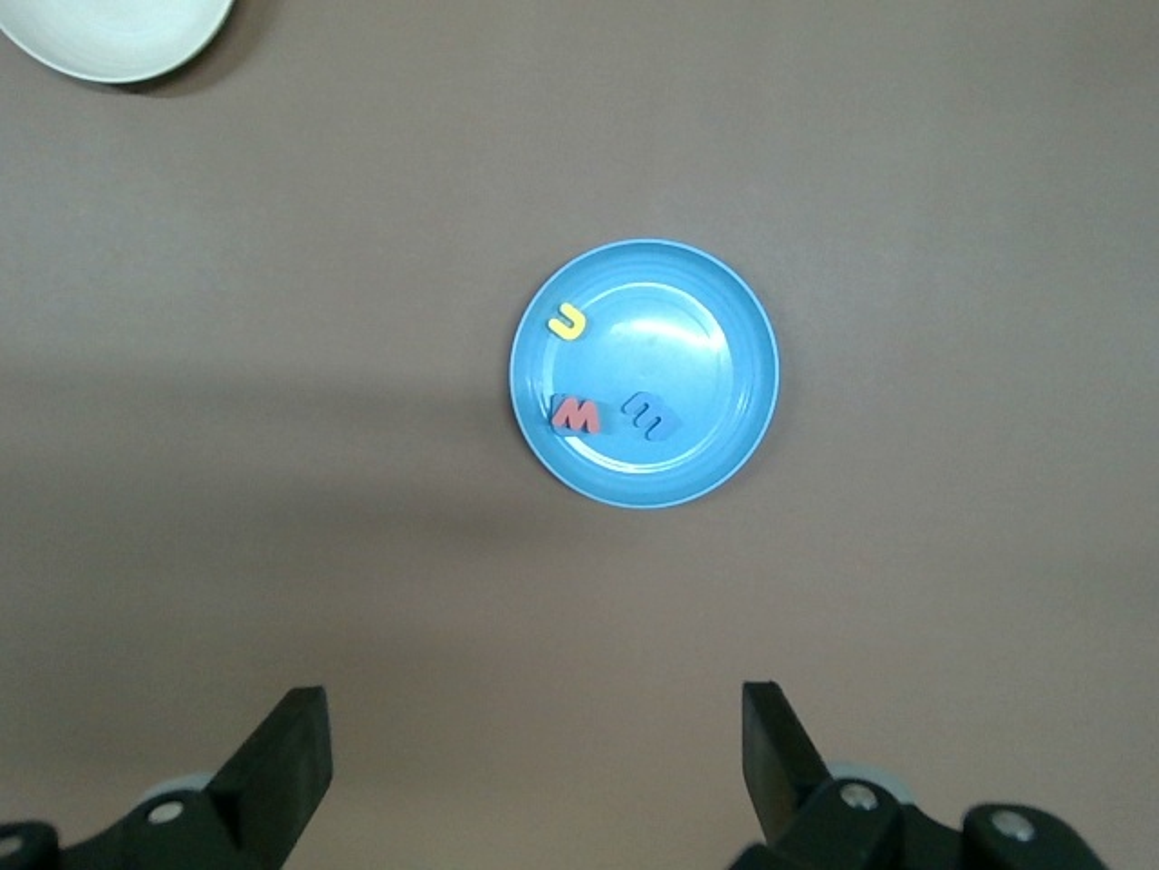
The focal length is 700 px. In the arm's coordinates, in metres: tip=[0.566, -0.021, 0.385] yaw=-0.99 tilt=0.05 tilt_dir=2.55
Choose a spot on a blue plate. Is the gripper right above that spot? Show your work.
Blue plate: pixel (645, 367)
Where the gripper would land: (586, 449)
Gap right in the image: about 0.046 m
Gap up in the image: about 0.062 m
Image right, in the arm's axes = (cos(yaw), sin(yaw)) = (cos(-0.99), sin(-0.99)) = (0.549, -0.836)
Image up, in the arm's axes = (-sin(yaw), cos(yaw)) = (0.836, 0.549)
Move = gap right * image right + gap up * image up = 0.046 * (0.549, -0.836) + 0.062 * (0.836, 0.549) = (0.077, -0.004) m
Target = tip + move = (0.566, -0.021) + (0.077, -0.004) = (0.643, -0.025) m
Length of the move = sqrt(0.077^2 + (-0.004)^2) = 0.077 m
Lined up (within 0.02 m)? 0.077 >= 0.02, so no
